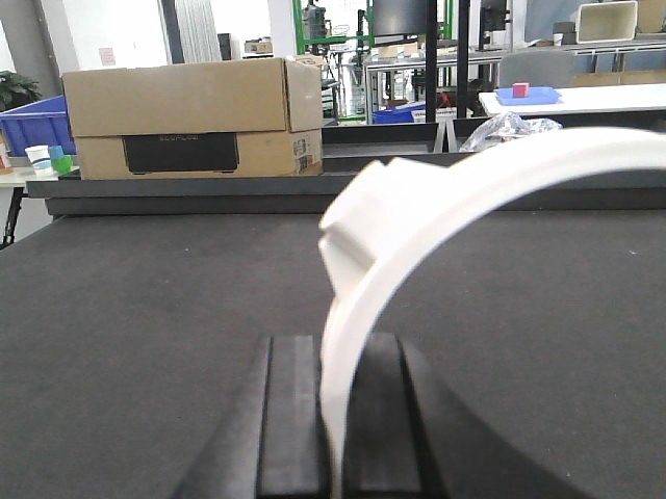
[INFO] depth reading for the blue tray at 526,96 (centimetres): 217.2
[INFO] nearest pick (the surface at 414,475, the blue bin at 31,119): surface at 414,475
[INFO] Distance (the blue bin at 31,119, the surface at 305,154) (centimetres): 116.8
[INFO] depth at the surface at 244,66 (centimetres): 96.2
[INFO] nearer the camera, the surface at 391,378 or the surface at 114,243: surface at 391,378
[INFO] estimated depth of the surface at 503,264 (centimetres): 75.2
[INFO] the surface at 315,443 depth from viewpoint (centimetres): 7.8
